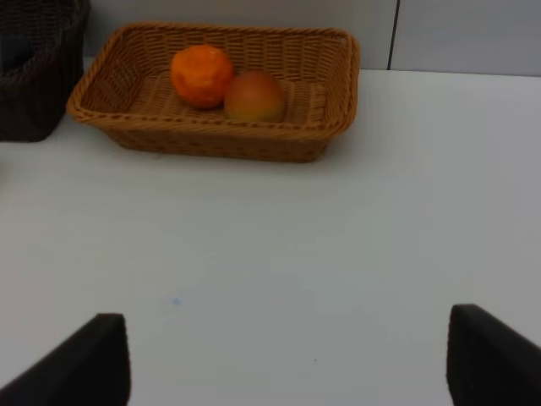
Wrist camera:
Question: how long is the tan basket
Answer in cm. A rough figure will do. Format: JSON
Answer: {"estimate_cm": 30}

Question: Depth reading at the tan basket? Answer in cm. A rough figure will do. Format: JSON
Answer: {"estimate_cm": 53}

